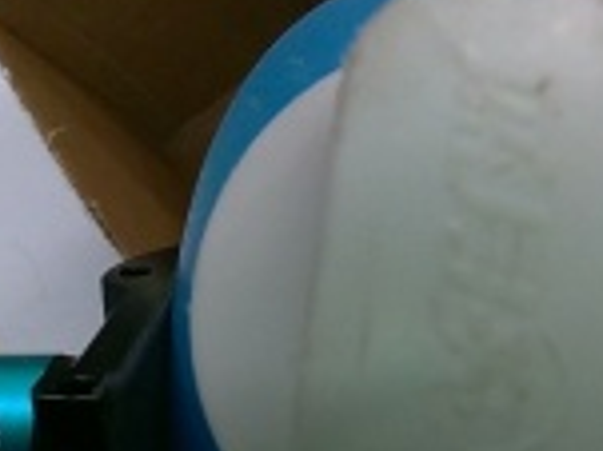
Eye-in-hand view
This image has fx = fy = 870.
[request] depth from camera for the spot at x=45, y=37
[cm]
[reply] Roughly 29.1cm.
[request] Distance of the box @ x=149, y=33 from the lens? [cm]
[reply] Roughly 32.2cm.
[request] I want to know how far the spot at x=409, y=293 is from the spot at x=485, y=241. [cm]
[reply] Roughly 0.6cm.
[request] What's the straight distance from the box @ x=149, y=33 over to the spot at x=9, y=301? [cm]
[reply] Roughly 16.9cm.
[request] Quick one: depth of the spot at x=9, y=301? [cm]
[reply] Roughly 42.4cm.
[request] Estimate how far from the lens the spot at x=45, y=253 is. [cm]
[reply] Roughly 42.3cm.
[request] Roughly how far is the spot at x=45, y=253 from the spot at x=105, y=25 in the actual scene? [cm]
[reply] Roughly 15.4cm.
